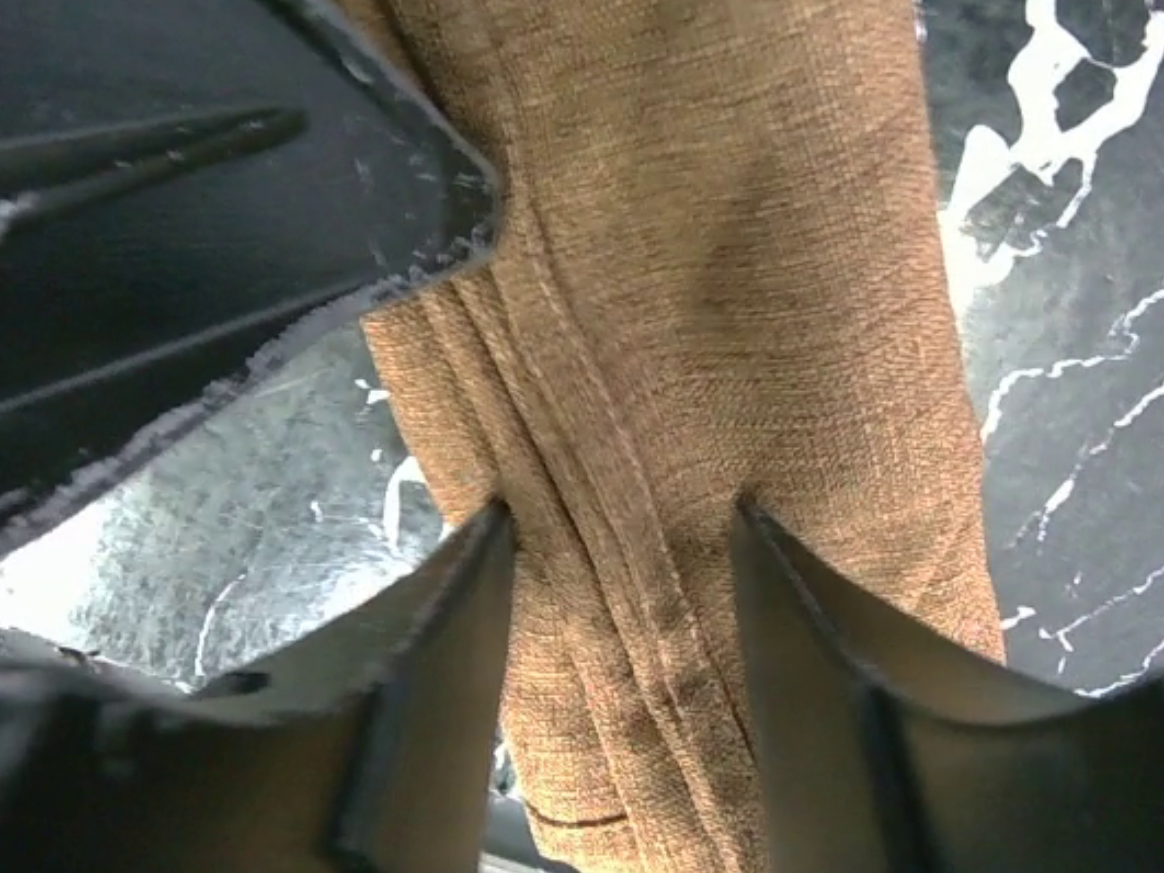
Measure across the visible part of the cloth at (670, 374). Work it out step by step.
Physical size ≈ 8.8 cm
Opposite edges: (398, 414), (955, 334)
Size in the image = √((955 - 398)² + (414 - 334)²) = 563 px
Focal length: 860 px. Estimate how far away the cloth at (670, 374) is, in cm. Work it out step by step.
Depth = focal length · physical size / size in the image = 860 · 8.8 / 563 = 13.4 cm
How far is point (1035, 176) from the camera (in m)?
0.133
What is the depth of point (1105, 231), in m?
0.137
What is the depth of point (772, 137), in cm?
11.5
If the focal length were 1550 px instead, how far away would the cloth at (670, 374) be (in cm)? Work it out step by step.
Depth = focal length · physical size / size in the image = 1550 · 8.8 / 563 = 24.2 cm
